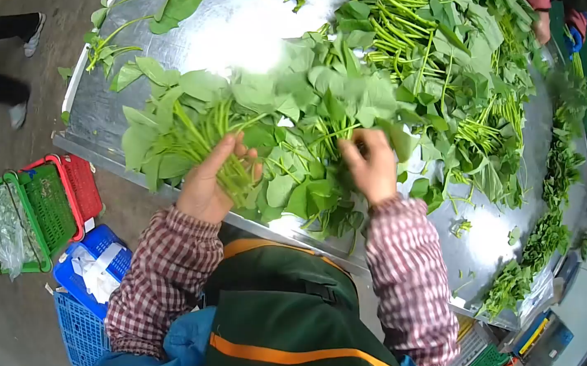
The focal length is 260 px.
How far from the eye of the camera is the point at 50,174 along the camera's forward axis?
70.1cm

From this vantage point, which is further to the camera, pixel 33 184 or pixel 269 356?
pixel 33 184

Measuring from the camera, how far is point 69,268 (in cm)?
98.4

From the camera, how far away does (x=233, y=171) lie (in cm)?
29.1

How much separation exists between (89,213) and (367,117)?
4.078 ft

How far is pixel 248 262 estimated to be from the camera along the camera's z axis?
375 mm

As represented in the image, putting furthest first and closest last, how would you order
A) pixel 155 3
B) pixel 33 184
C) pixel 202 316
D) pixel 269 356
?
pixel 33 184 > pixel 155 3 > pixel 202 316 > pixel 269 356

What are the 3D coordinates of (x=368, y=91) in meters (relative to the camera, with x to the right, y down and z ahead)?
(0.110, -0.132, 0.338)

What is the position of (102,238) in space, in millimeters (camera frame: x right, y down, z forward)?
(-983, 268, 1019)

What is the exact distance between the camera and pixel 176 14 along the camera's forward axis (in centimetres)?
32.1

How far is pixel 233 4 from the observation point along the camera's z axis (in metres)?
0.343

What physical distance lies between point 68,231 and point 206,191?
3.492ft

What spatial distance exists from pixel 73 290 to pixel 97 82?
1.436 meters

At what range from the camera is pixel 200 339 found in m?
0.178

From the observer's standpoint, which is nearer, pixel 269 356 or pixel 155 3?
pixel 269 356

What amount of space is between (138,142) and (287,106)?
0.226 metres

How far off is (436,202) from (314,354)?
0.392m

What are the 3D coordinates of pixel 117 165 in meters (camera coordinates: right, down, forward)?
(-0.282, -0.037, 0.342)

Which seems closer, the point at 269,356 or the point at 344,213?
the point at 269,356

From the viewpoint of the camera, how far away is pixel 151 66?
1.071ft

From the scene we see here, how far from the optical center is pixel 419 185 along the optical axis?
47.9 centimetres

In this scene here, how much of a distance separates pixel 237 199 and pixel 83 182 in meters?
1.134

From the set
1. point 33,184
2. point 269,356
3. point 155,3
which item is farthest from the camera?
point 33,184
